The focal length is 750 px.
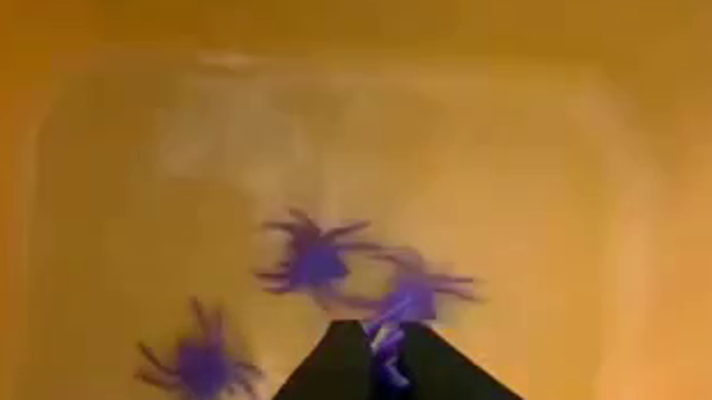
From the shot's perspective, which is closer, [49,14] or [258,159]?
[49,14]

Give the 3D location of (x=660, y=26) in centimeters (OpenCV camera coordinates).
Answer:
(7.5, -4.3, 18.9)

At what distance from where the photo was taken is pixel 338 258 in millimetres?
203

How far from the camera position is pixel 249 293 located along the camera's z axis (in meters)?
0.197

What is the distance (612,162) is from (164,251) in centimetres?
13.0

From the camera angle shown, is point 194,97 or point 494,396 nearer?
point 494,396

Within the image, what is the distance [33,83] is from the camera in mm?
185

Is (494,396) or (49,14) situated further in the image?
(49,14)

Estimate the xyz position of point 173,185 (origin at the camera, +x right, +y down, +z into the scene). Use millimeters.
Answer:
(-48, -4, 194)

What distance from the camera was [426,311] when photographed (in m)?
0.208

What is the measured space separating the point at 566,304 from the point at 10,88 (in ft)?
0.530

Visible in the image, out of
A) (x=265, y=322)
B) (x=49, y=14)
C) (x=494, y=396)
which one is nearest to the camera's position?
(x=494, y=396)

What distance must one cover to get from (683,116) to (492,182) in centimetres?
5.3

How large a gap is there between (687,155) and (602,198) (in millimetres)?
25

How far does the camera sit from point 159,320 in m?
0.192

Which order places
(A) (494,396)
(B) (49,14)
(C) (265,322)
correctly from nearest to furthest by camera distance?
(A) (494,396) → (B) (49,14) → (C) (265,322)

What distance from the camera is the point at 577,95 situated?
8.63 inches

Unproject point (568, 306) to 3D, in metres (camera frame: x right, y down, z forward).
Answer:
(0.061, 0.031, 0.217)

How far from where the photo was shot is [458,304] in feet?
0.690

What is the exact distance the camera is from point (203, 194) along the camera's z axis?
0.196 m

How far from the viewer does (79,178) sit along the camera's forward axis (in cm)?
18.9

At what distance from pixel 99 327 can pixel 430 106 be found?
4.23 inches

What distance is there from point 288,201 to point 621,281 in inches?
3.86
